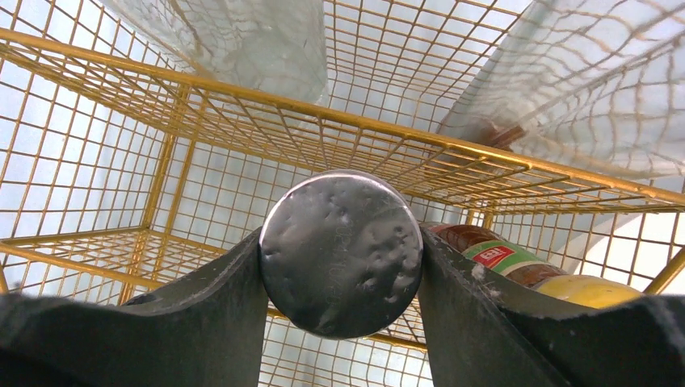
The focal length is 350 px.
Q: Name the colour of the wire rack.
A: Gold
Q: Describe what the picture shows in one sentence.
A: A dark two-fingered gripper holds a round, shiny silver object in front of a gold wire rack with clear plastic packaging on its upper level and a brown item with a green and red label lower down.
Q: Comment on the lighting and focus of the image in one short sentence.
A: The scene is brightly lit and mostly clear, with the gripper fingers looking somewhat blurry.
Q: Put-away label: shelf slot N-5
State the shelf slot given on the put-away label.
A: Shelf slot N-5
